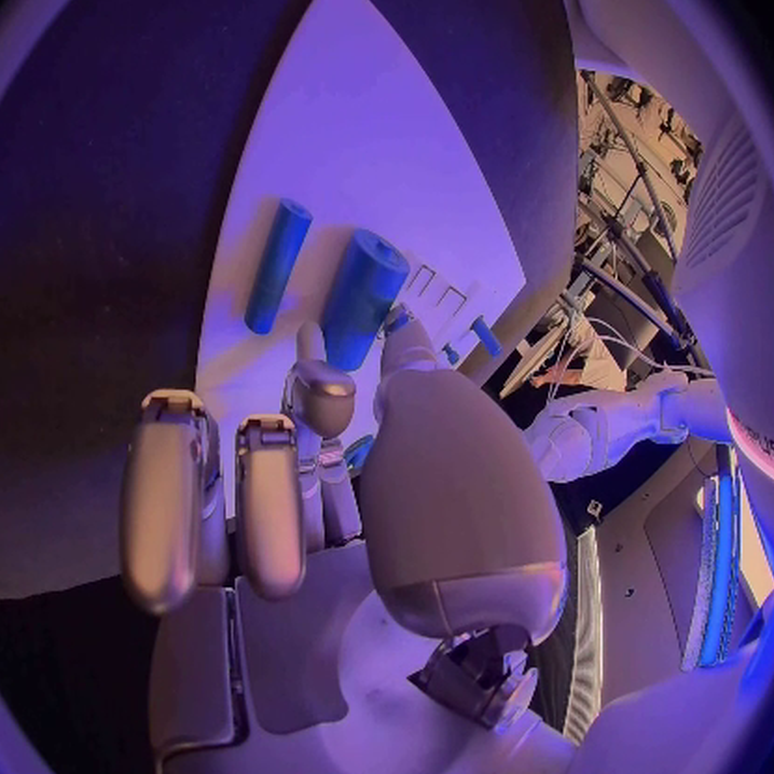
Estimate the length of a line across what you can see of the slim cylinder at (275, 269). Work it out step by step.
Real size ≈ 5.0 cm
Edges: (254, 333), (297, 206)
Size in pixels = √((297 - 254)² + (333 - 206)²) = 134 px
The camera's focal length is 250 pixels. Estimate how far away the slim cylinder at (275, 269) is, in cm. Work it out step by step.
Depth = focal length · real size / size in pixels = 250 · 5.0 / 134 = 9.3 cm
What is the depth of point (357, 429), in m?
0.323
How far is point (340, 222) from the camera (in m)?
0.113
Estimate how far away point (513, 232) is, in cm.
20.8
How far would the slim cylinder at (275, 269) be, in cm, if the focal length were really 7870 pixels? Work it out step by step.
Depth = focal length · real size / size in pixels = 7870 · 5.0 / 134 = 293.7 cm
